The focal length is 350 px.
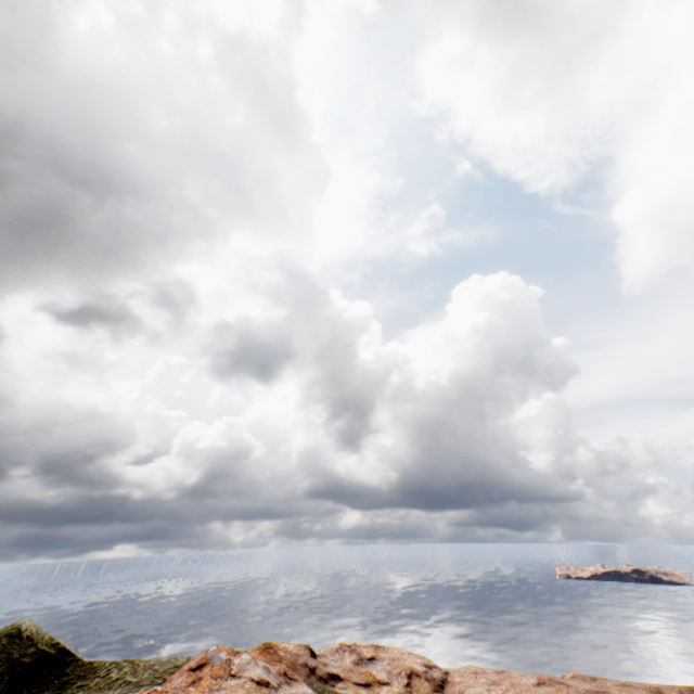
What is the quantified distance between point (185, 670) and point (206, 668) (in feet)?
5.63

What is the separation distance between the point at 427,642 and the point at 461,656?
9937 mm

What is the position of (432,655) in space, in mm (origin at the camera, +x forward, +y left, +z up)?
(70375, -17264, -62568)

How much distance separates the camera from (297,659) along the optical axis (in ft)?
92.6

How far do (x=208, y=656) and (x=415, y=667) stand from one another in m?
21.9

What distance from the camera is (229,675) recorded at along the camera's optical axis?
2148 cm

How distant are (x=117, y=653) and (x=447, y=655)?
226 feet

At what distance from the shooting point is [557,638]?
79125 millimetres

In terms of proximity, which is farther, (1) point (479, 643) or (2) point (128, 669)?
(1) point (479, 643)

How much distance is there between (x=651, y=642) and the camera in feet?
250

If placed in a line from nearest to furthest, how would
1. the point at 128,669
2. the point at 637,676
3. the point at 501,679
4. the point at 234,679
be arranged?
the point at 234,679
the point at 128,669
the point at 501,679
the point at 637,676

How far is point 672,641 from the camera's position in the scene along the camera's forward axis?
251 ft

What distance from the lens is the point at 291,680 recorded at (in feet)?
82.2

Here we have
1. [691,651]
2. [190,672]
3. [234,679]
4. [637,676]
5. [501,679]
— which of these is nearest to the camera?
[234,679]

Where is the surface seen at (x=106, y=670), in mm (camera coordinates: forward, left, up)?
(25062, 17348, -23379)

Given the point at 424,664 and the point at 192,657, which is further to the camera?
the point at 424,664

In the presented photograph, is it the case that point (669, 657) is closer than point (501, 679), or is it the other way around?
point (501, 679)

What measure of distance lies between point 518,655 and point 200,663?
2985 inches

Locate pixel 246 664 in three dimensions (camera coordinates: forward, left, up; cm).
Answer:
(2270, 656, -2075)

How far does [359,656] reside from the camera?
33.8 meters

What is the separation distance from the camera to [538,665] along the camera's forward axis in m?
65.3

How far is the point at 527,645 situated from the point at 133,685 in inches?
3334

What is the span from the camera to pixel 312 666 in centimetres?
2867
